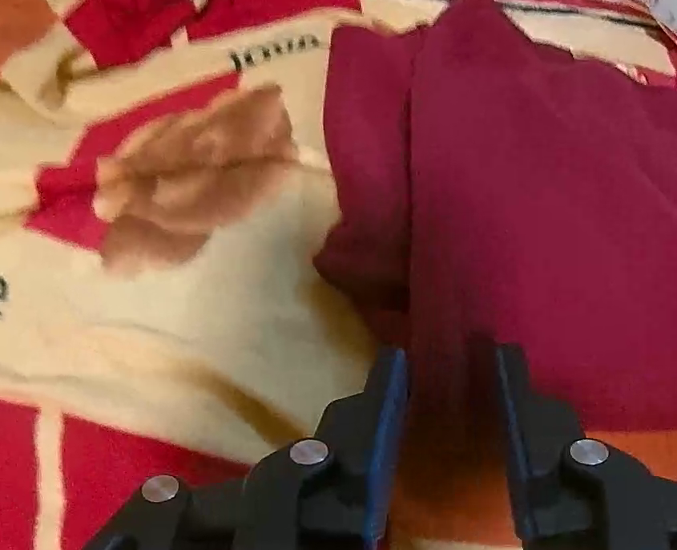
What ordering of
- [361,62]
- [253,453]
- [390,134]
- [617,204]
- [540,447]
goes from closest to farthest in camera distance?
1. [540,447]
2. [253,453]
3. [617,204]
4. [390,134]
5. [361,62]

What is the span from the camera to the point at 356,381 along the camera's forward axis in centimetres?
16.7

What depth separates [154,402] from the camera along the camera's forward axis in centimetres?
15.6

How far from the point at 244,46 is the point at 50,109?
0.126 m

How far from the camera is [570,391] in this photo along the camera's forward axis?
5.59 inches

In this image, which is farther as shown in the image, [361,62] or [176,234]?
[361,62]

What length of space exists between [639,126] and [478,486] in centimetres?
21.1

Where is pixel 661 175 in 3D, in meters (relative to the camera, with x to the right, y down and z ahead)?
(0.156, -0.047, 0.200)

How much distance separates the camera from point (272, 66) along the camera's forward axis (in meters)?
0.260

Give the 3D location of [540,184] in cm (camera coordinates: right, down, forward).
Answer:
(7.9, -3.6, 18.1)

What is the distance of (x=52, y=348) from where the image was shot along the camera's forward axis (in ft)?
0.568

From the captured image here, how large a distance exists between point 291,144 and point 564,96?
0.470 feet

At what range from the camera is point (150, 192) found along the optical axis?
215 mm

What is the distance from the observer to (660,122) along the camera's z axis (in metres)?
0.245

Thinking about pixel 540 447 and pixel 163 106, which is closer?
pixel 540 447

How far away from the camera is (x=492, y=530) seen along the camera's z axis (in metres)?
0.145

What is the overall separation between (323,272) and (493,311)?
0.209 feet

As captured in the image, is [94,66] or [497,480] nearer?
[497,480]

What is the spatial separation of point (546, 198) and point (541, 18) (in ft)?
0.776

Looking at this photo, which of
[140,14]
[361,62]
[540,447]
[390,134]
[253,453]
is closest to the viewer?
[540,447]

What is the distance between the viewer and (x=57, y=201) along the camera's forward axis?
21.0cm

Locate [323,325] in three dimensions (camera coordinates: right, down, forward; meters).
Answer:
(-0.006, 0.018, 0.176)

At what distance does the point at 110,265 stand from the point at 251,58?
0.149 meters
